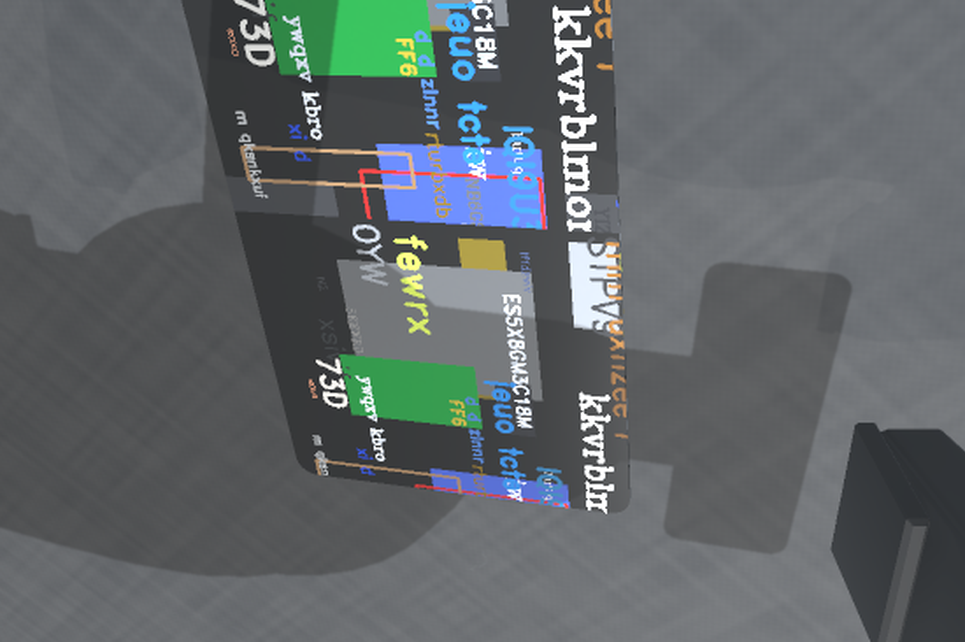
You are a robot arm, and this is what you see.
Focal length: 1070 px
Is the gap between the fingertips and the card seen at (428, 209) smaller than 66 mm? Yes
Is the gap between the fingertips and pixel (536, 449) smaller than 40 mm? No
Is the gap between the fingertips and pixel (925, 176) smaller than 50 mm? No
